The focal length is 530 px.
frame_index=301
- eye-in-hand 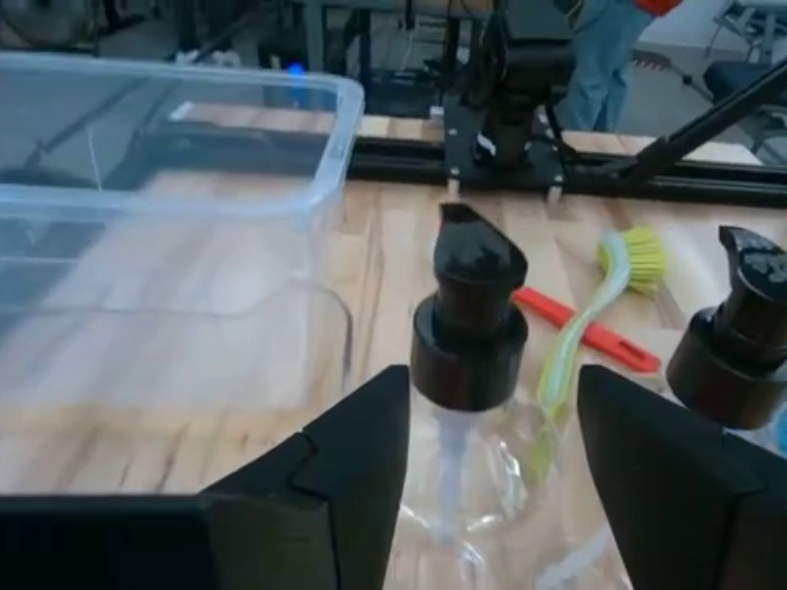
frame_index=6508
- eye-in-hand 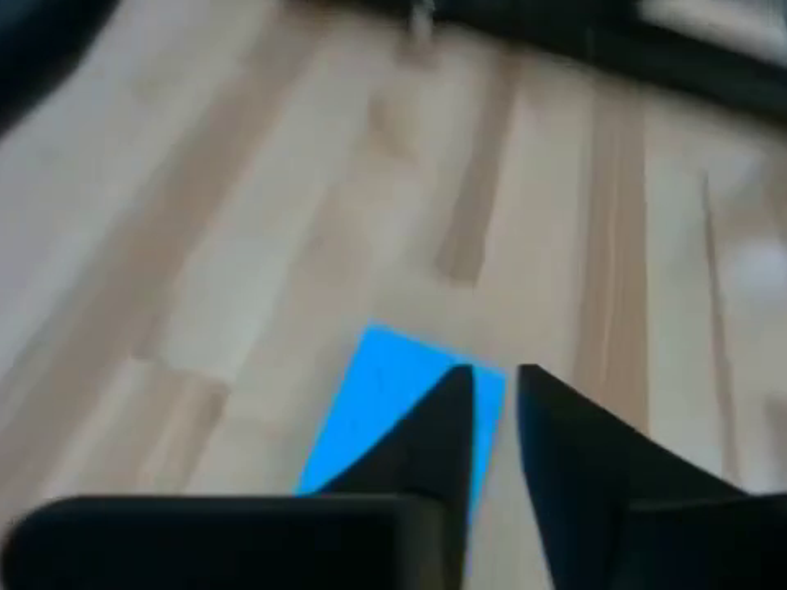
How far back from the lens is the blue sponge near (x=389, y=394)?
The blue sponge near (x=389, y=394) sits about 8 in away.
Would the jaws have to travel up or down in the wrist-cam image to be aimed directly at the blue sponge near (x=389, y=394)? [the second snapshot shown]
Looks like down.
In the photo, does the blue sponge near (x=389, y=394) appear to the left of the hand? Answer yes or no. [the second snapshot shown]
yes
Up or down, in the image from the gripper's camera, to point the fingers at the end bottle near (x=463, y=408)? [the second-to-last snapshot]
The gripper should go down.
